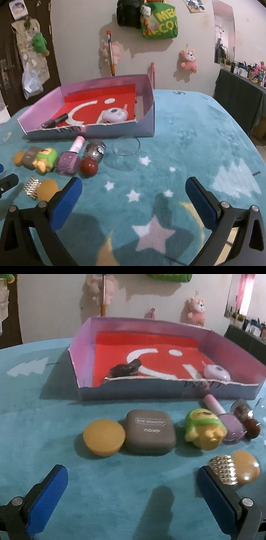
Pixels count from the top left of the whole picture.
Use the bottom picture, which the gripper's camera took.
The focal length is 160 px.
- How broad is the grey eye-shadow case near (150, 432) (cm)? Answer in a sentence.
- Side to side, the width of the grey eye-shadow case near (150, 432) is about 4.7 centimetres.
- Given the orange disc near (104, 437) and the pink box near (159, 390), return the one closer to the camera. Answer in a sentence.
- Of the orange disc near (104, 437) and the pink box near (159, 390), nearest the camera position is the orange disc.
